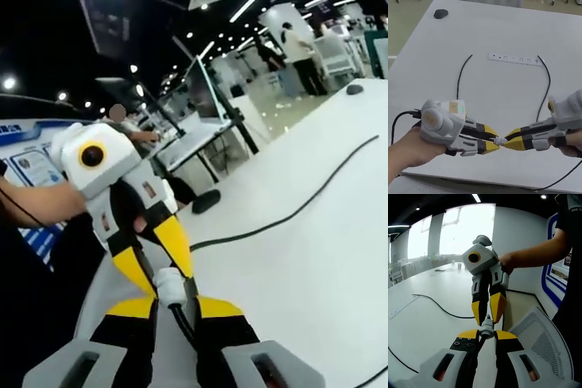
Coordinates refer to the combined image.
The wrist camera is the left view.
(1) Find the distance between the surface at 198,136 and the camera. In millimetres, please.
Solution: Estimated at 724 millimetres.
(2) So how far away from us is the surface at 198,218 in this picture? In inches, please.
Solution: It's 21.7 inches away.
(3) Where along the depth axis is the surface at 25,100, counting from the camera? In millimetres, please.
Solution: That's 1698 millimetres.
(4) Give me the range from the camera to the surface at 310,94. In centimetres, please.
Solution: 281.6 centimetres, roughly.
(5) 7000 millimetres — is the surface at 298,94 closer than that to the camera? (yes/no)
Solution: yes
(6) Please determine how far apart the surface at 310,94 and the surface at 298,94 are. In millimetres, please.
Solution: Approximately 416 millimetres.
